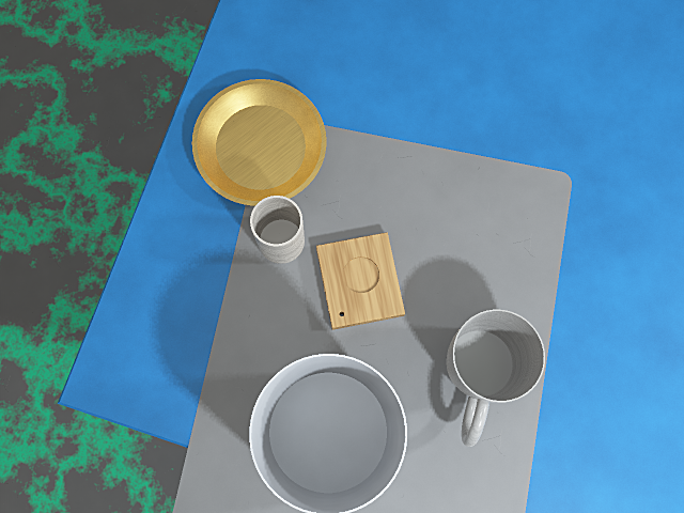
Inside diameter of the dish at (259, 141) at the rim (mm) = 111
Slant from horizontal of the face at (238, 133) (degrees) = 0
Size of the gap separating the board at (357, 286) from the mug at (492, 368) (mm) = 46
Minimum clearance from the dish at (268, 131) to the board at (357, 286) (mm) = 48
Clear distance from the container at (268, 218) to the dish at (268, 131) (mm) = 9
